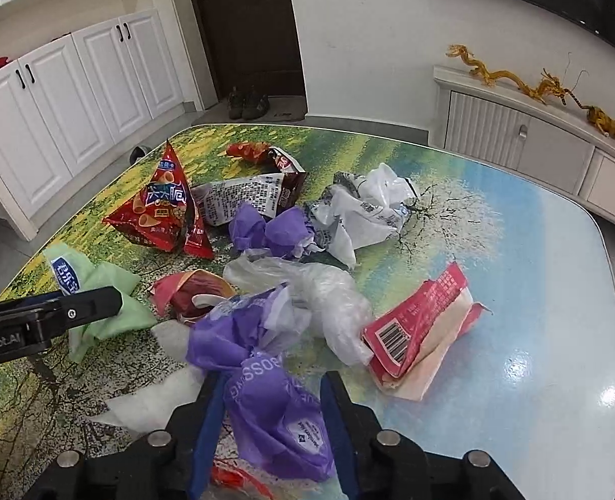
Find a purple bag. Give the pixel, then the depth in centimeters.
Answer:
[272, 404], 10.4 centimeters

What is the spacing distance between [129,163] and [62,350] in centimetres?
172.8

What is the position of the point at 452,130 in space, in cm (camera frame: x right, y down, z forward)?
(51.2, -43.4, 95.8)

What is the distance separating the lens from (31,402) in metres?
0.139

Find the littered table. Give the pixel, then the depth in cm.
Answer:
(504, 252), 20.9 cm

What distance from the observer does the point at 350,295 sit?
150 mm

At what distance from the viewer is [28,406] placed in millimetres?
136

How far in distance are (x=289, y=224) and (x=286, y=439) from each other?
122mm

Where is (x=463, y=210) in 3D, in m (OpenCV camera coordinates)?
(0.135, -0.038, 0.245)

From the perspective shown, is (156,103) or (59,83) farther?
(156,103)

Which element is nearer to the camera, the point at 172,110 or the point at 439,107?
the point at 439,107

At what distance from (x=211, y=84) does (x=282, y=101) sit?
2.089 feet

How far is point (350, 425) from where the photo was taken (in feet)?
0.269

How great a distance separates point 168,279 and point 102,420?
9.7 cm

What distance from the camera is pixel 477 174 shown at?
11.28 inches

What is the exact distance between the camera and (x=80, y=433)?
12.7cm

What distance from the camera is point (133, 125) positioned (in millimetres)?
1708

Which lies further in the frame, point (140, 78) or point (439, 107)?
point (140, 78)

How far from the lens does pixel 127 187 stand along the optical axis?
1.110ft
